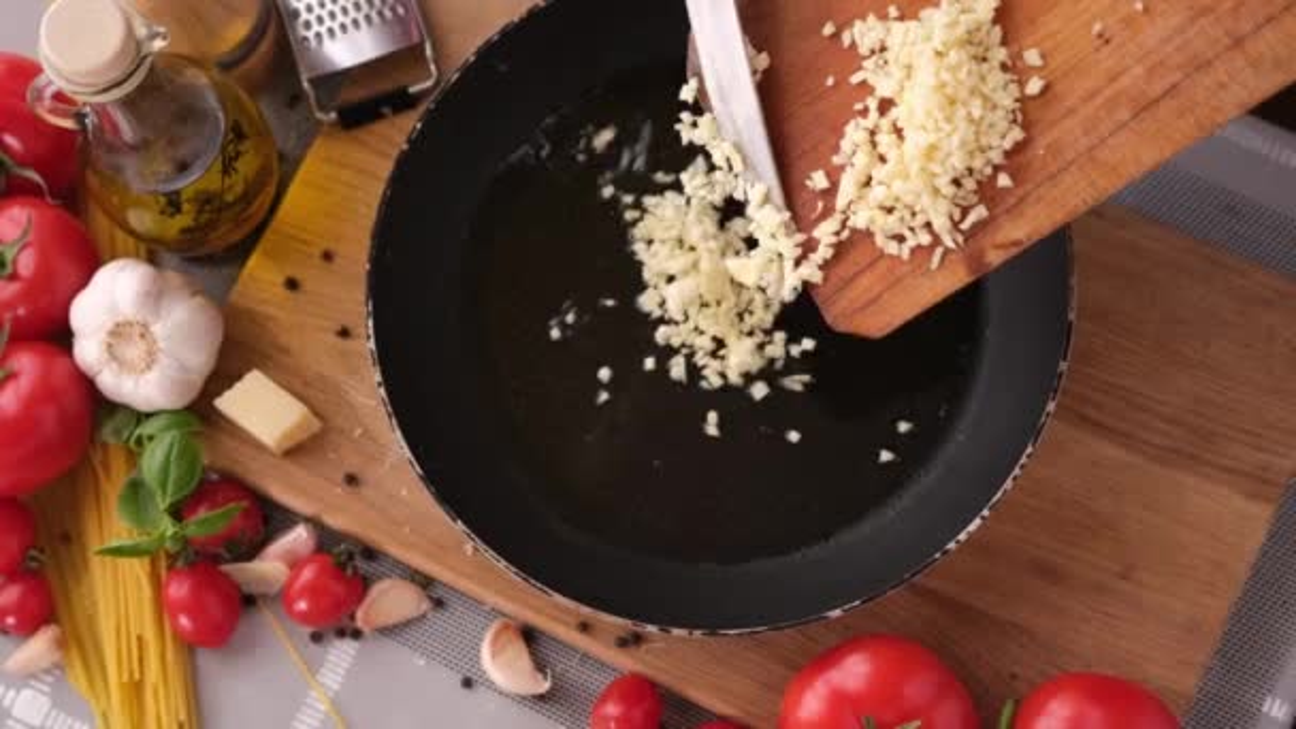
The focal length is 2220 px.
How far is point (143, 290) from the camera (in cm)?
77.8
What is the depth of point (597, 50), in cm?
80.7
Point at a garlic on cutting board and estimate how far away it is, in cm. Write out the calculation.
Location: (146, 335)
Endpoints: (90, 282), (201, 389)
Size in pixels = sqrt((201 - 90)^2 + (389 - 282)^2) = 154 px
Physical size: about 5.4 cm
Depth = focal length * physical size / size in pixels = 2220 * 5.4 / 154 = 77.8 cm
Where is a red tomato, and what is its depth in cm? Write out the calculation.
Location: (201, 604)
Endpoints: (180, 568), (224, 642)
Size in pixels = sqrt((224 - 180)^2 + (642 - 568)^2) = 86 px
Physical size: about 3.1 cm
Depth = focal length * physical size / size in pixels = 2220 * 3.1 / 86 = 80.0 cm
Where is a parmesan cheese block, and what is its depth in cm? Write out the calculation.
Location: (267, 412)
Endpoints: (227, 391), (310, 435)
Size in pixels = sqrt((310 - 227)^2 + (435 - 391)^2) = 94 px
Physical size: about 3.3 cm
Depth = focal length * physical size / size in pixels = 2220 * 3.3 / 94 = 77.9 cm
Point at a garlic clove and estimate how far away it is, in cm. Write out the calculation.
Location: (512, 661)
Endpoints: (491, 625), (536, 695)
Size in pixels = sqrt((536 - 491)^2 + (695 - 625)^2) = 83 px
Physical size: about 3.0 cm
Depth = focal length * physical size / size in pixels = 2220 * 3.0 / 83 = 80.2 cm
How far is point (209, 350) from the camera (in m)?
0.787
